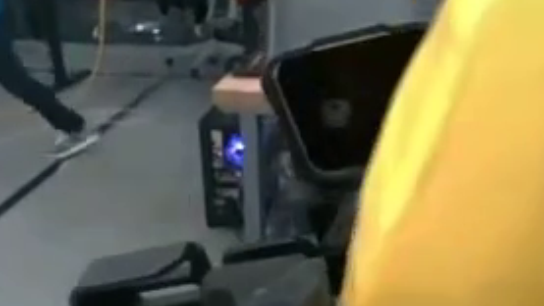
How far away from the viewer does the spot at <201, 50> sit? 194.1in.
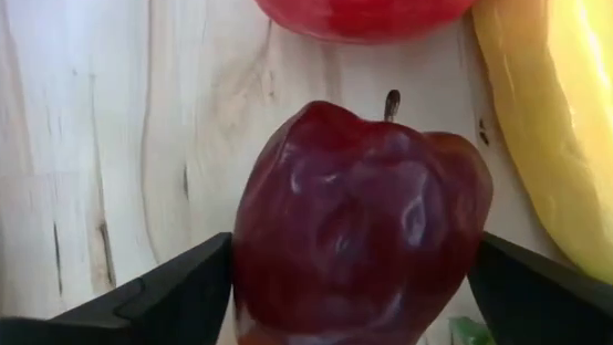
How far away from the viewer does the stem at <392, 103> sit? 5.4in.
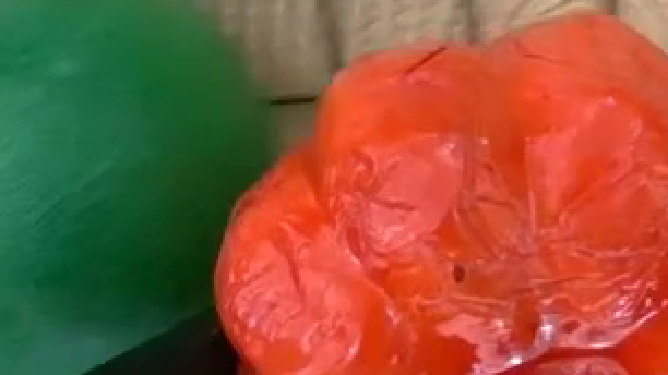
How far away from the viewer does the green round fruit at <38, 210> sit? 3.9in.
